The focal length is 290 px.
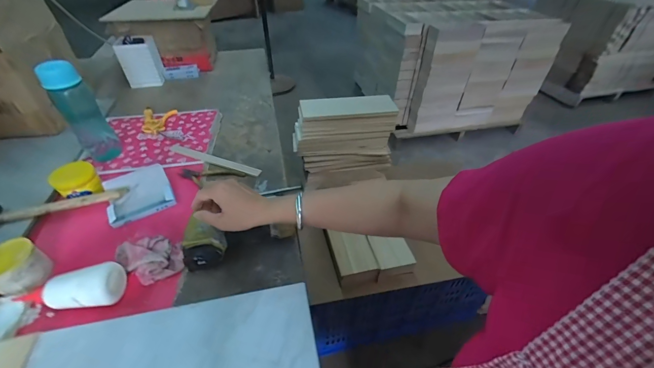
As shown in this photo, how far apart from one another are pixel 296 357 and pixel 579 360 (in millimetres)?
337

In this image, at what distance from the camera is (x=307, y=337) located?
417 mm

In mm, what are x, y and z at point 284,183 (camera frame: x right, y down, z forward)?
(-100, -1, 679)

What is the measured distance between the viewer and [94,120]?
0.700 m

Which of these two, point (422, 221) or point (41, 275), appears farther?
point (41, 275)

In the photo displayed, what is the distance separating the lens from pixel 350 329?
36.95 inches

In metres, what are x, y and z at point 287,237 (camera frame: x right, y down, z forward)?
(-0.075, 0.101, 0.539)

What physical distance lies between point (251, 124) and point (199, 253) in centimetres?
49.7

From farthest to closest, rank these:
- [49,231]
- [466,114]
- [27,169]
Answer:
[466,114], [27,169], [49,231]

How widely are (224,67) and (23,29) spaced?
0.621 m

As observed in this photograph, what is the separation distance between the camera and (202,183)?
2.206 feet

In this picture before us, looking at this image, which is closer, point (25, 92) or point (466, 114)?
point (25, 92)

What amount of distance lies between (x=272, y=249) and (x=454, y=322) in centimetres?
80.1

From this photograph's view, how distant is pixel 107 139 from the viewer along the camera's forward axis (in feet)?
2.412

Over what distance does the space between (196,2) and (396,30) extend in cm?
108.5

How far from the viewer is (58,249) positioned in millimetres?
541

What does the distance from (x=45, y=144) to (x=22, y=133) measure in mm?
83

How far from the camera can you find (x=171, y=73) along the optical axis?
43.95 inches

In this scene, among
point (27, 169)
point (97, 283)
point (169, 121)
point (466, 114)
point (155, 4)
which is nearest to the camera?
point (97, 283)

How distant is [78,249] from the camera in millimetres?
546

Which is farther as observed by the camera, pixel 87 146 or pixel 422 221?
pixel 87 146

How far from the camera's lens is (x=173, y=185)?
26.42 inches

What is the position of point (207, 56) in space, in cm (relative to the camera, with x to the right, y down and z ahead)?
(-50.0, -53.3, 120.2)
